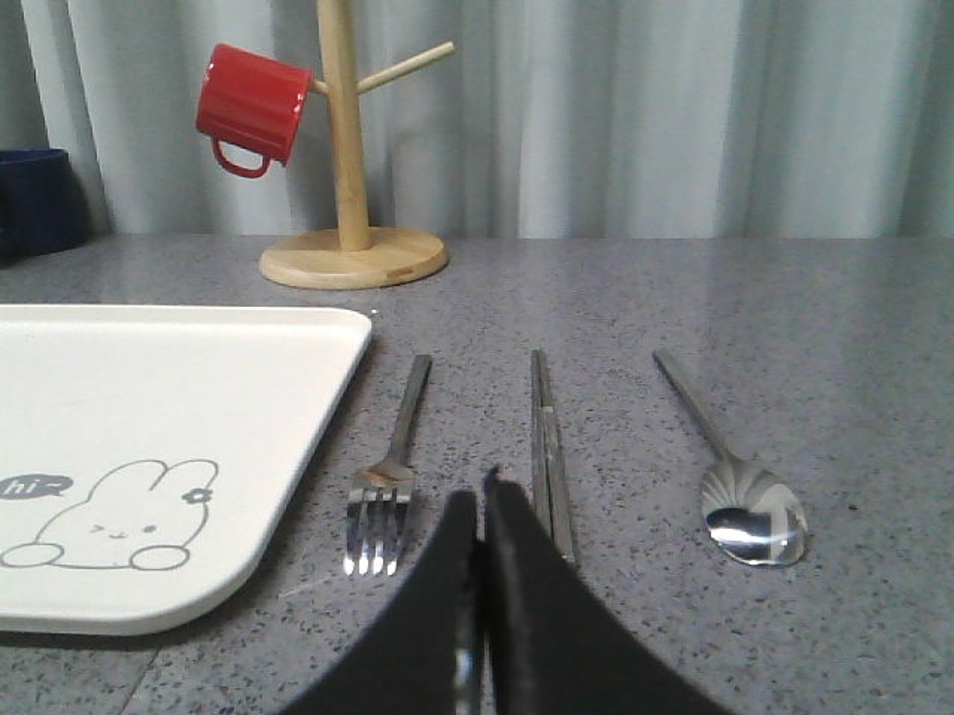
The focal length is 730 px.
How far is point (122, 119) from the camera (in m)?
0.663
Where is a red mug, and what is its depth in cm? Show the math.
Pixel: (254, 96)
Endpoints: (199, 99), (296, 129)
Apparent span = sqrt((296 - 199)^2 + (129 - 99)^2) = 102 px
Actual span ≈ 6.7 cm
Depth = focal length * actual span / apparent span = 730 * 6.7 / 102 = 48.0 cm
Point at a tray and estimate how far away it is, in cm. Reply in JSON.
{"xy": [164, 425], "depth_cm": 34.9}
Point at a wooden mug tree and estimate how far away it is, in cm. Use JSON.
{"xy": [355, 253], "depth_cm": 57.7}
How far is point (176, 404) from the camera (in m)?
0.368
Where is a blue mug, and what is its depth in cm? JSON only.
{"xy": [45, 215], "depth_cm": 62.3}
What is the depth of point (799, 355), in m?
0.421
